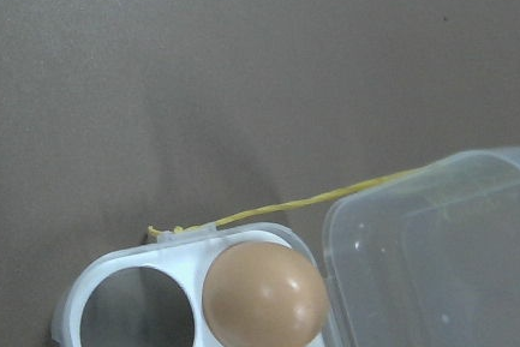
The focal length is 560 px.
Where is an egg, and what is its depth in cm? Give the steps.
Pixel: (266, 301)
Endpoints: (205, 283), (324, 316)
Span in the image = sqrt((324 - 205)**2 + (316 - 283)**2) = 123 px
Actual span ~ 4.3 cm
Distance from the camera = focal length * actual span / span in the image = 560 * 4.3 / 123 = 19.6 cm
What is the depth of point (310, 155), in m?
0.28
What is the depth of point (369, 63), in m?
0.32
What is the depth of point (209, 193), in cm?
25.4
